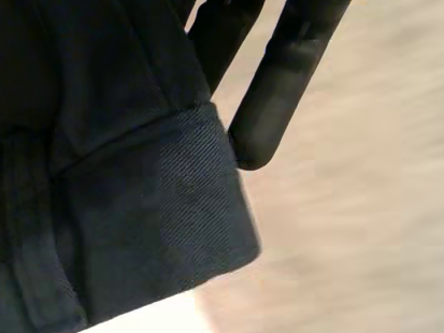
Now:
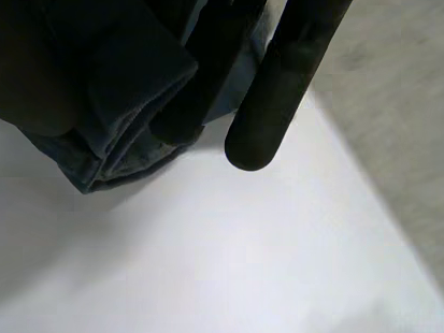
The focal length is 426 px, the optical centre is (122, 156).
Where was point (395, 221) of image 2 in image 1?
[209, 323]
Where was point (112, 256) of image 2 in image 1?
out of view
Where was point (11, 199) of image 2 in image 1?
out of view
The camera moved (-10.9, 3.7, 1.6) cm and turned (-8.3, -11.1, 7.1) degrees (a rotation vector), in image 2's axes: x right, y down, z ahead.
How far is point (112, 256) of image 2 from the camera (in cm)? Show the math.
Same point in image 1: out of view, so can't triangulate
Depth by eye ~ 21.7 cm
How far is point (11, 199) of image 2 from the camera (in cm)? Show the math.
Same point in image 1: out of view, so can't triangulate
Depth by eye ~ 19.4 cm
